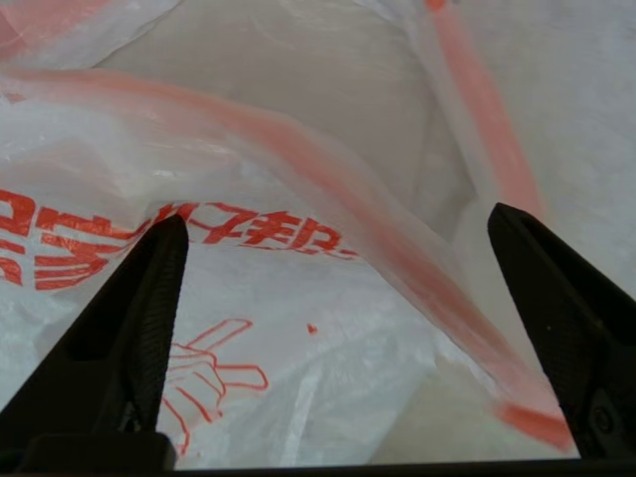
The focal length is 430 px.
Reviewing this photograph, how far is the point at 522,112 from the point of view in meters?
0.228

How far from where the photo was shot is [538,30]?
8.15 inches

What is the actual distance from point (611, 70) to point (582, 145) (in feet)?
0.122

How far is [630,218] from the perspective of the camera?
0.808 feet

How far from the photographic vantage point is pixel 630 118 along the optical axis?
0.219 m

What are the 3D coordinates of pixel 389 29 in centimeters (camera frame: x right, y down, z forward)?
(3.4, -10.1, 21.1)

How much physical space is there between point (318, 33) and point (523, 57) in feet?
0.331

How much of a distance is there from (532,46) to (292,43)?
117mm

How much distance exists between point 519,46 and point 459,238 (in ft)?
0.327

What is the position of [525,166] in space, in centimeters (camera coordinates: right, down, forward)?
(11.2, -3.9, 23.8)

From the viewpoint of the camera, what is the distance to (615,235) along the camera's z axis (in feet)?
0.832

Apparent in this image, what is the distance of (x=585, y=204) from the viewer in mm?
247

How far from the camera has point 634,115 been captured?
0.218 meters

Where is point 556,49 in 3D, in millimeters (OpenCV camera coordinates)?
(113, -90, 209)

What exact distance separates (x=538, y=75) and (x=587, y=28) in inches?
1.04

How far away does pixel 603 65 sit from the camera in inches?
8.24

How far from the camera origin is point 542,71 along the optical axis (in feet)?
0.708
